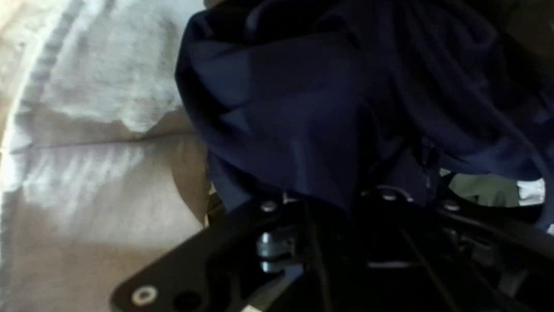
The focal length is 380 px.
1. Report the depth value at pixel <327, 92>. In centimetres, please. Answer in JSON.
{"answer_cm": 12.9}
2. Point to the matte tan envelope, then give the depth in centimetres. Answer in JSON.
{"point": null, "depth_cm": null}
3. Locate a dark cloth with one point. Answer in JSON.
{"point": [316, 93]}
